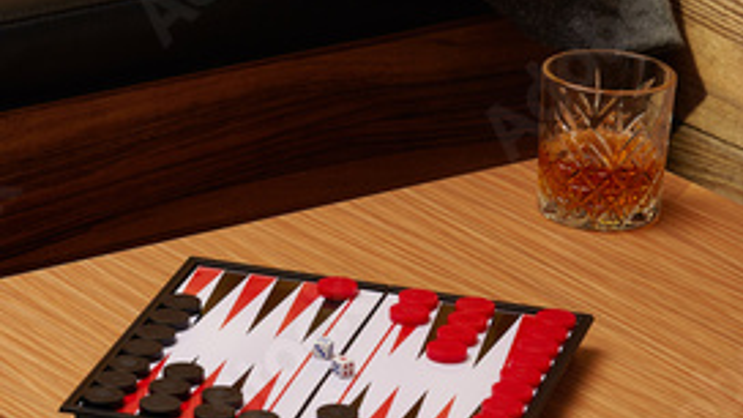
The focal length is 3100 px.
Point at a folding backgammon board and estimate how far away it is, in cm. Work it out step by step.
Location: (331, 378)
Opposite edges: (91, 372), (555, 383)
Span in pixels = √((555 − 91)² + (383 − 372)²) = 464 px
True span ≈ 22.2 cm
Depth = focal length × true span / span in pixels = 3100 × 22.2 / 464 = 148.3 cm
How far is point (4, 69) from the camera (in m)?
1.822
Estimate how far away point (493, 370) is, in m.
1.495
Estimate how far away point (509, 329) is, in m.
1.536
